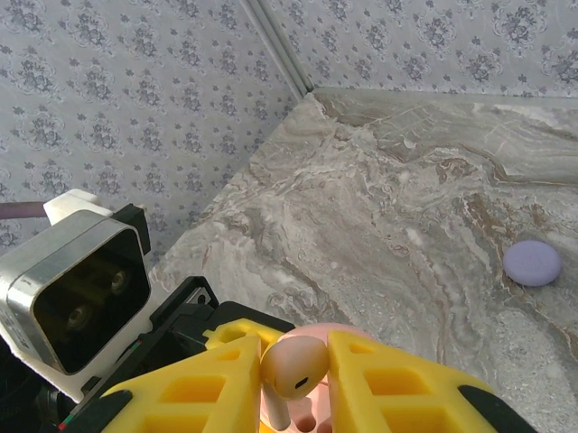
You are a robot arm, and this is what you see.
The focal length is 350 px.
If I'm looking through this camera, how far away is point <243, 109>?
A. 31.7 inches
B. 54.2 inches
A
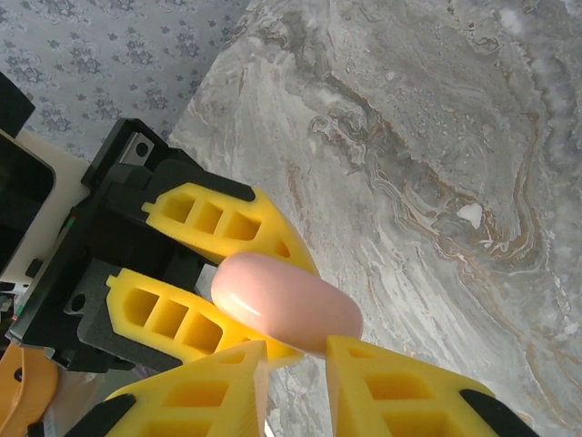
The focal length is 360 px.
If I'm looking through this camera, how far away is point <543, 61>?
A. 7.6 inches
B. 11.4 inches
B
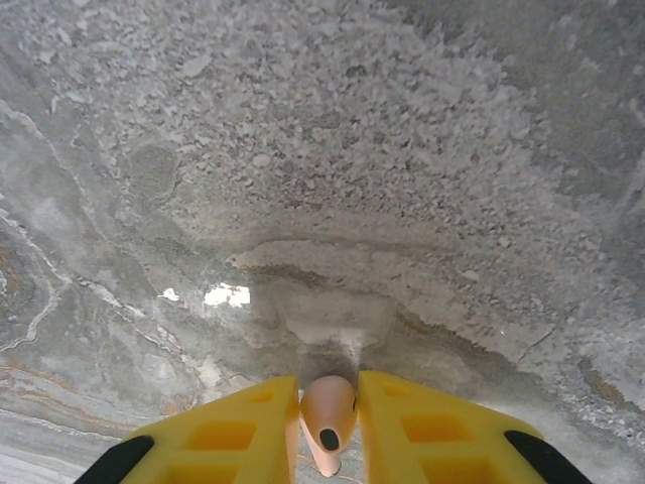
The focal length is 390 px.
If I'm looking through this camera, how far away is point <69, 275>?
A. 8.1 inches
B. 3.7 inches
B
